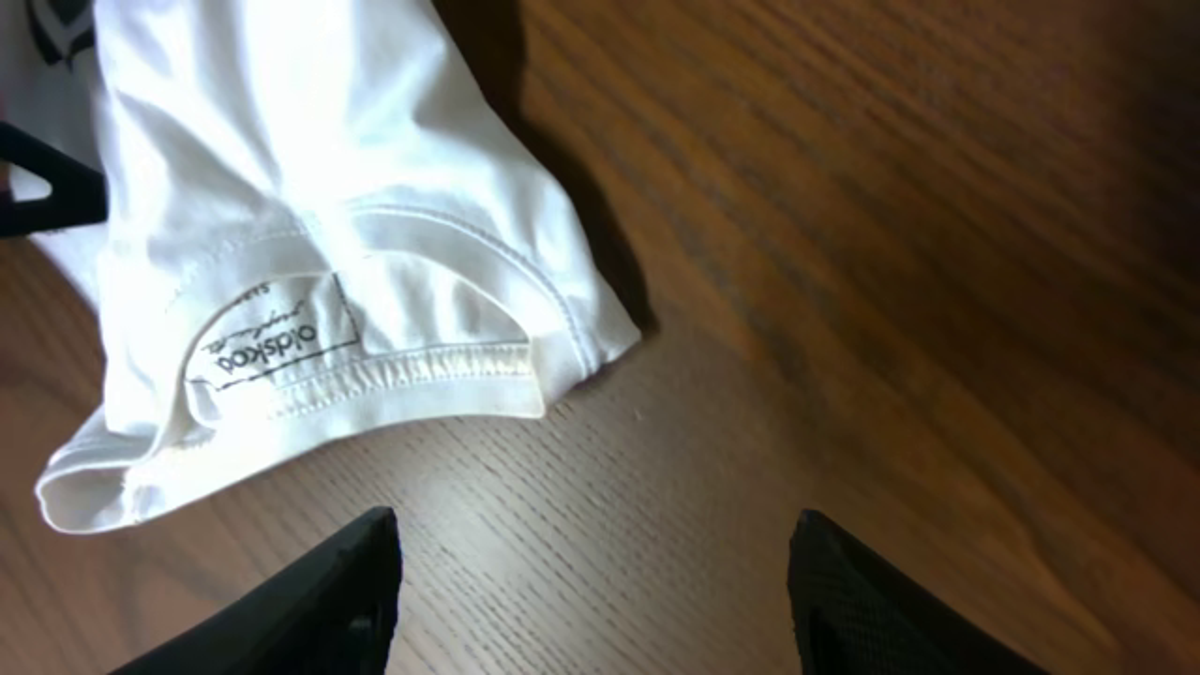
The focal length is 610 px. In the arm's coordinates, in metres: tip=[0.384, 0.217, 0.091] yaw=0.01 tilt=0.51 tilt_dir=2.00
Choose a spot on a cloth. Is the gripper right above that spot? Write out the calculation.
Cloth: at (344, 284)
Going straight down, the gripper lands at: (667, 457)
Offset right in the image ≈ -0.097 m
Offset up in the image ≈ 0.054 m
Image right, in the arm's axes = (cos(yaw), sin(yaw)) = (cos(0.01), sin(0.01)) = (1.000, 0.010)
Image up, in the arm's axes = (-sin(yaw), cos(yaw)) = (-0.010, 1.000)
Move = offset right · image right + offset up · image up = -0.097 · (1.000, 0.010) + 0.054 · (-0.010, 1.000) = (-0.098, 0.053) m
New position = tip + move = (0.384, 0.217) + (-0.098, 0.053) = (0.286, 0.270) m
Length of the move = √((-0.098)² + 0.053²) = 0.111 m
Lined up (within 0.02 m)? 0.111 ≥ 0.02, so no
